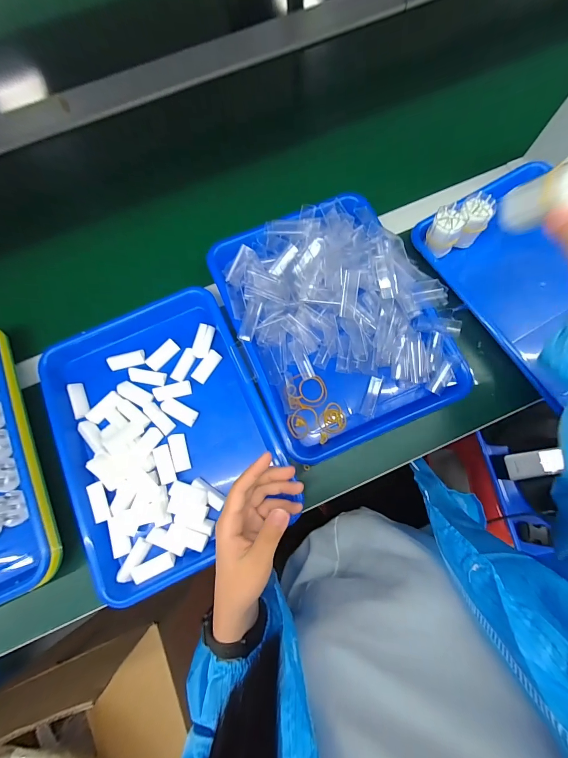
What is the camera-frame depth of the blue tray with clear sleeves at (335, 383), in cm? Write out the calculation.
Edges: (264, 226), (361, 444)
Actual size parallel to the image plane ≈ 31.4 cm
Apparent size = √((361 - 264)² + (444 - 226)²) = 239 px
Focal length ≈ 320 px
Distance = focal length × actual size / apparent size = 320 × 31.4 / 239 = 42.0 cm
